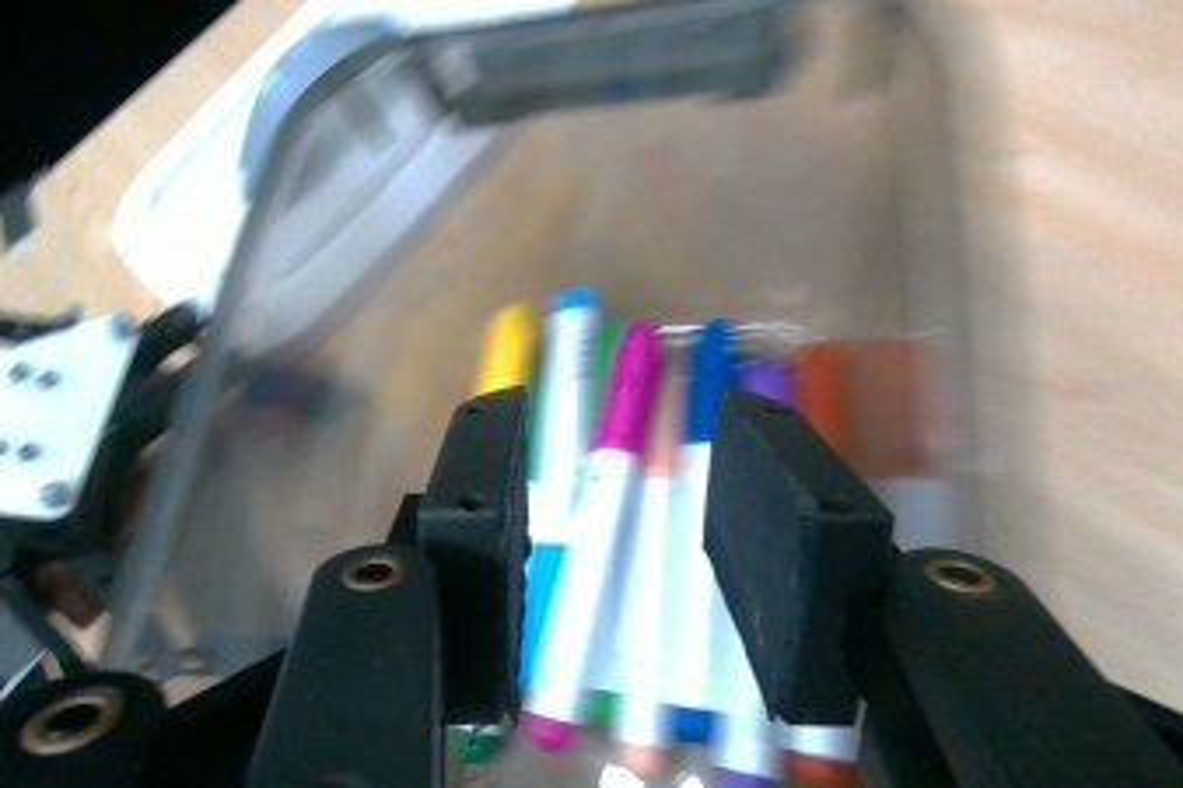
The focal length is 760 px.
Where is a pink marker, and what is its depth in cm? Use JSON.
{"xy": [610, 488], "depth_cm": 24.2}
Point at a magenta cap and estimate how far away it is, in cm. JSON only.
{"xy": [635, 362], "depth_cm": 25.0}
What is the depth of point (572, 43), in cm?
19.0
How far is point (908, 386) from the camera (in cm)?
25.3
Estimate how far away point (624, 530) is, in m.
0.241
